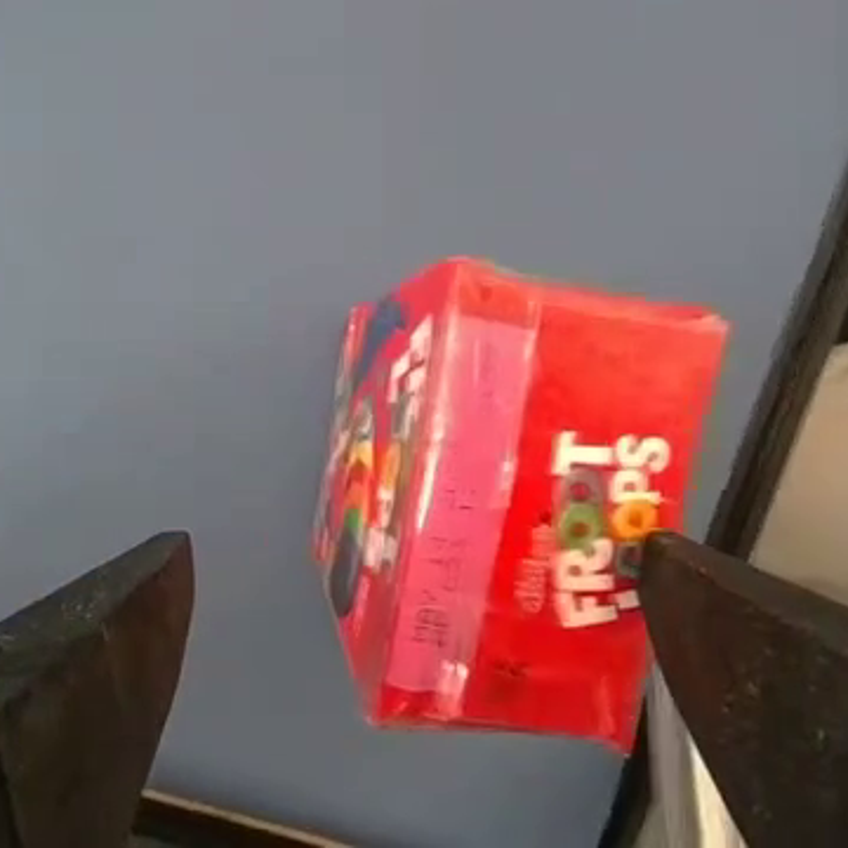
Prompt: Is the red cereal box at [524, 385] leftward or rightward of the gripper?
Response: right

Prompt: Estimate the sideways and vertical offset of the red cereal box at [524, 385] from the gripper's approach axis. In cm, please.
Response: 1.5 right / 2.4 up

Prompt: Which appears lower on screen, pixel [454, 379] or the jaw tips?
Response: the jaw tips

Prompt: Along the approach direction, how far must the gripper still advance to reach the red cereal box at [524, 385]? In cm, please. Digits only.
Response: 0.8

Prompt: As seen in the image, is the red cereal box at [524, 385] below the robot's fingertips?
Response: no

